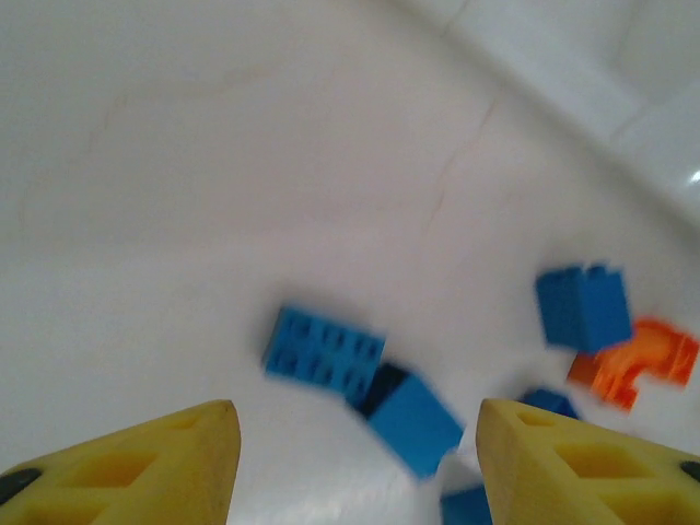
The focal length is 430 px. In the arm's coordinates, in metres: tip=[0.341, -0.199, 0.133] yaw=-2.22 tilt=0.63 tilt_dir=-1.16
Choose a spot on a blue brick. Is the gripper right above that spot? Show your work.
Blue brick: pixel (323, 348)
Where the gripper would land: (284, 364)
Gap right in the image: about 0.017 m
Gap up in the image: about 0.005 m
Image right, in the arm's axes = (cos(yaw), sin(yaw)) = (cos(-2.22), sin(-2.22)) = (-0.605, -0.797)
Image up, in the arm's axes = (-sin(yaw), cos(yaw)) = (0.797, -0.605)
Move = gap right * image right + gap up * image up = 0.017 * (-0.605, -0.797) + 0.005 * (0.797, -0.605) = (-0.006, -0.017) m
Goal = tip + move = (0.341, -0.199) + (-0.006, -0.017) = (0.335, -0.216) m
Distance to move = sqrt((-0.006)^2 + (-0.017)^2) = 0.018 m
Lined up (within 0.02 m)? 0.018 < 0.02, so yes
